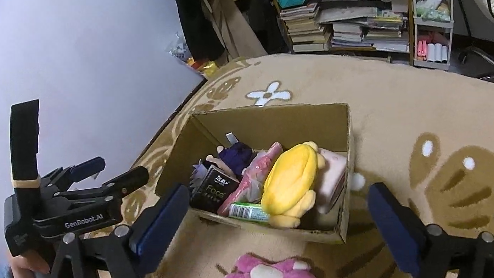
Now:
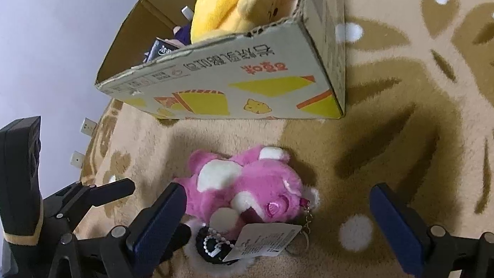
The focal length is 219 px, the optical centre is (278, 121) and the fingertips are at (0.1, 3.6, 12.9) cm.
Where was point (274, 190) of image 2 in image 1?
out of view
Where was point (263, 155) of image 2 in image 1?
[295, 266]
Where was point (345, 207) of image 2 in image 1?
out of view
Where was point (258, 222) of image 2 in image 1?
out of view
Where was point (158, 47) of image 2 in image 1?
[214, 175]
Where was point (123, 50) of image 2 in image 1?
[176, 161]
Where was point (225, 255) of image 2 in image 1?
out of view
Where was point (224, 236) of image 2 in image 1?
out of view
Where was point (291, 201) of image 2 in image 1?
out of view
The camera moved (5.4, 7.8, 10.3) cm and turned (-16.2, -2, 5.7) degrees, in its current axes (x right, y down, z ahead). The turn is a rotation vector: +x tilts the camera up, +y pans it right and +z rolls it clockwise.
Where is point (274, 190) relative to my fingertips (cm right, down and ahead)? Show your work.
Match in image 1: out of view, so can't triangulate
Depth ~ 12.8 cm
Right of the camera ~ -0.2 cm
Down from the camera ~ 4.2 cm
From the fingertips = (right, down, depth) - fingertips = (-0.2, 4.2, 12.8) - (0.1, 3.6, 12.9) = (-0.3, 0.6, -0.1) cm
Between the fingers? yes
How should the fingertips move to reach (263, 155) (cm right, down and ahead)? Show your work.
Match in image 1: (295, 266)
Lens distortion: too large to triangulate
Depth ~ 15.9 cm
Right of the camera = (x - centre x) * depth / focal length = (263 - 278) * 15.9 / 219 = -1.1 cm
Down from the camera = (y - centre y) * depth / focal length = (155 - 121) * 15.9 / 219 = 2.5 cm
From the fingertips = (right, down, depth) - fingertips = (-1.1, 2.5, 15.9) - (0.1, 3.6, 12.9) = (-1.2, -1.1, 3.0) cm
Between the fingers? no
